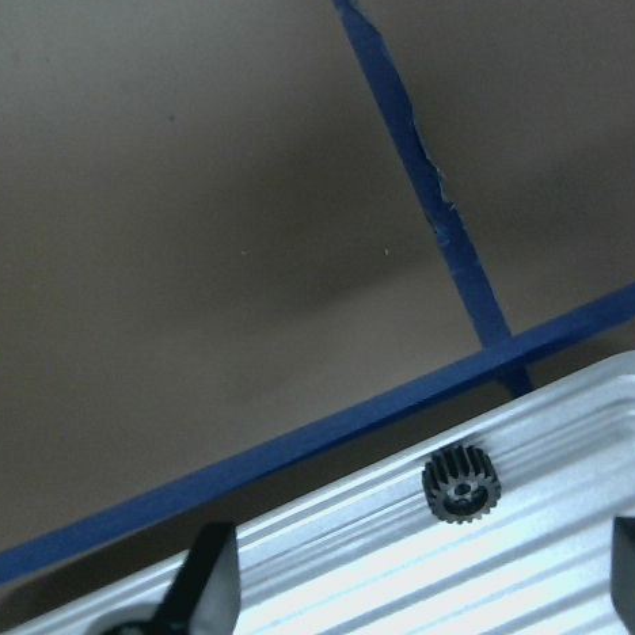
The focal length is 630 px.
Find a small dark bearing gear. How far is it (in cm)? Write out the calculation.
Position in the image: (460, 479)
Opposite edges: (445, 449), (475, 517)
Span in pixels = √((475 - 445)² + (517 - 449)²) = 74 px
Real span ≈ 2.1 cm
Depth = focal length × real span / span in pixels = 630 × 2.1 / 74 = 17.9 cm
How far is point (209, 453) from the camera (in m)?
0.206
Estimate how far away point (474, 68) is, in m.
0.204
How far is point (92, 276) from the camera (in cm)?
21.1
